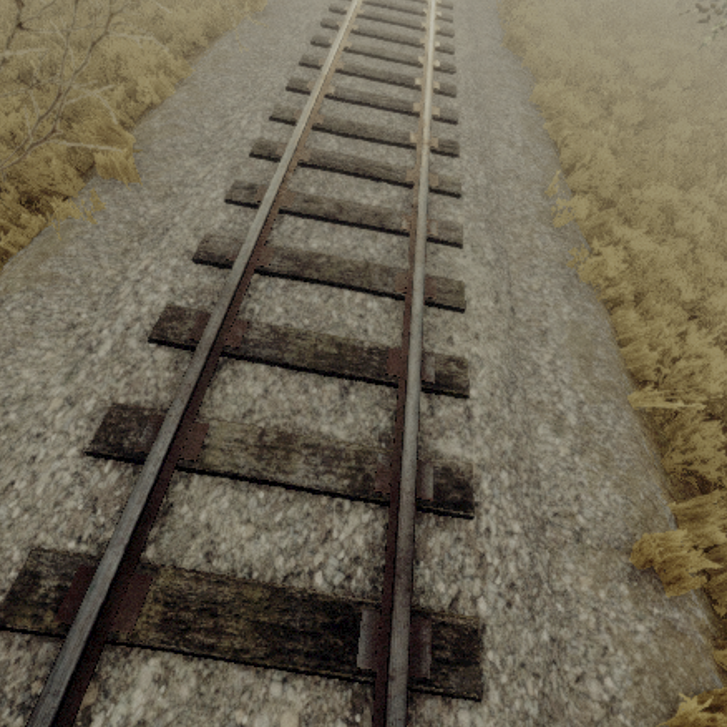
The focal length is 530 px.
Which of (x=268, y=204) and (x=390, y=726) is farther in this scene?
(x=268, y=204)

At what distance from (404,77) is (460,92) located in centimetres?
94

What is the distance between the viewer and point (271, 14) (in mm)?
9787

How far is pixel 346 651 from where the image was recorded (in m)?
2.90

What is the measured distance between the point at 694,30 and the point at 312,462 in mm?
17269

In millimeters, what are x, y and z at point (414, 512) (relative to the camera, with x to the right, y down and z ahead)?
(308, 883, 3265)

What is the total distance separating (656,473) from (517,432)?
4.30 ft

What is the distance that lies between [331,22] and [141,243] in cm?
687

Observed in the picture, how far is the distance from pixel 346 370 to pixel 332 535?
1.27m

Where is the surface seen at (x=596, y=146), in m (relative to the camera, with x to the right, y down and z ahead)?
(3.72, -3.47, 8.19)

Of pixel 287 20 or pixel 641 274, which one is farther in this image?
pixel 287 20

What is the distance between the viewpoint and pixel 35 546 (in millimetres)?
3052

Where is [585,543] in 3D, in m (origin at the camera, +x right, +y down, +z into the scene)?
(1.53, 1.23, 3.72)

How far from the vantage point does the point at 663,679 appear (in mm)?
3246

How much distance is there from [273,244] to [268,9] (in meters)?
7.71

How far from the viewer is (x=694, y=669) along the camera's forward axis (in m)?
3.34

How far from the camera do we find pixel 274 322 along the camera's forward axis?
441cm

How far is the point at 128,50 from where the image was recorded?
7763 mm

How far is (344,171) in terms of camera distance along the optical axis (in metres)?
6.06

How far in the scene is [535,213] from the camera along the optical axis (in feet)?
21.2

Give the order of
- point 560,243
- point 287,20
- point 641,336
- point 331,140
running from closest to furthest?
point 641,336, point 560,243, point 331,140, point 287,20

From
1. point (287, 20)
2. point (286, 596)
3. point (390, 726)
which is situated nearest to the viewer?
point (390, 726)
